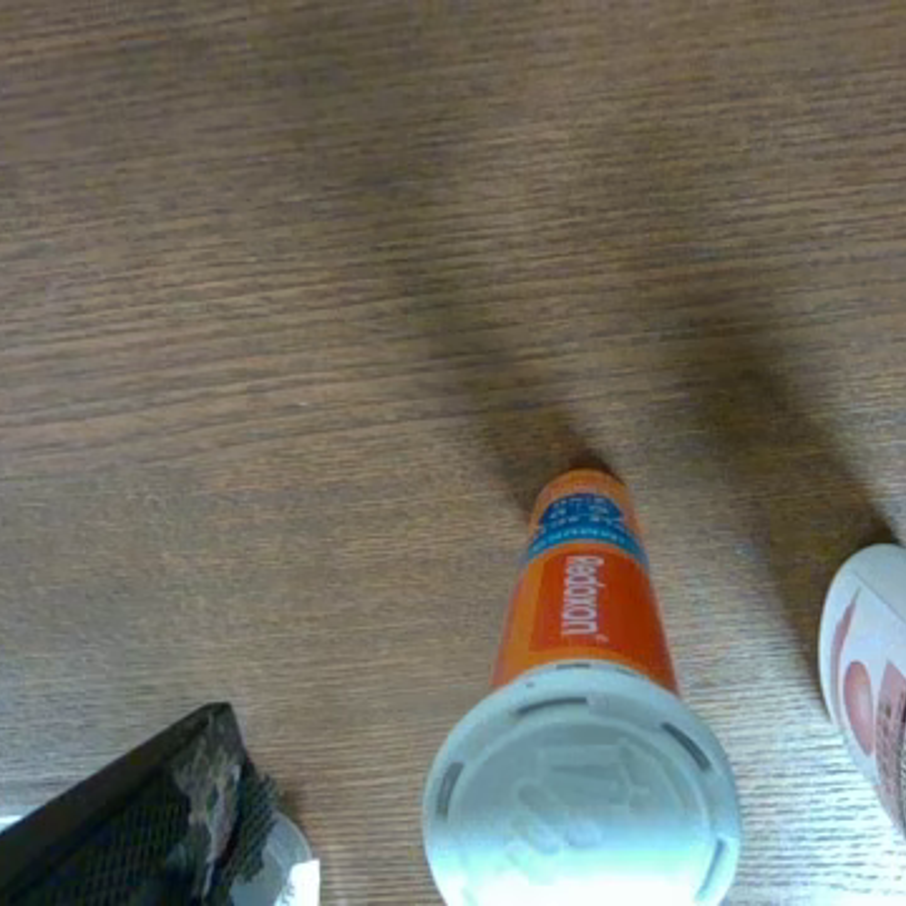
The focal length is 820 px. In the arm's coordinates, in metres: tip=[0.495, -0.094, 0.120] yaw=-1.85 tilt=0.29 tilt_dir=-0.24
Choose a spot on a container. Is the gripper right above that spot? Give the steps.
Container: at (582, 788)
Going straight down, the gripper lands at: (559, 749)
Error right in the image ≈ 0.002 m
Error up in the image ≈ 0.003 m
Image right, in the arm's axes = (cos(yaw), sin(yaw)) = (cos(-1.85), sin(-1.85)) = (-0.276, -0.961)
Image up, in the arm's axes = (-sin(yaw), cos(yaw)) = (0.961, -0.276)
Move = error right · image right + error up · image up = 0.002 · (-0.276, -0.961) + 0.003 · (0.961, -0.276) = (0.002, -0.003) m
Goal = tip + move = (0.495, -0.094) + (0.002, -0.003) = (0.497, -0.097) m
Distance to move = √(0.002² + (-0.003)²) = 0.004 m
Lined up (within 0.02 m)? 0.004 < 0.02, so yes
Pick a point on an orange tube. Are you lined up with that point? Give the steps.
Orange tube: at (582, 615)
Going straight down, the gripper lands at: (559, 749)
Error right in the image ≈ 0.003 m
Error up in the image ≈ 0.011 m
Image right, in the arm's axes = (cos(yaw), sin(yaw)) = (cos(-1.85), sin(-1.85)) = (-0.276, -0.961)
Image up, in the arm's axes = (-sin(yaw), cos(yaw)) = (0.961, -0.276)
Move = error right · image right + error up · image up = 0.003 · (-0.276, -0.961) + 0.011 · (0.961, -0.276) = (0.010, -0.006) m
Goal = tip + move = (0.495, -0.094) + (0.010, -0.006) = (0.505, -0.100) m
Distance to move = √(0.010² + (-0.006)²) = 0.012 m
Lined up (within 0.02 m)? 0.012 < 0.02, so yes
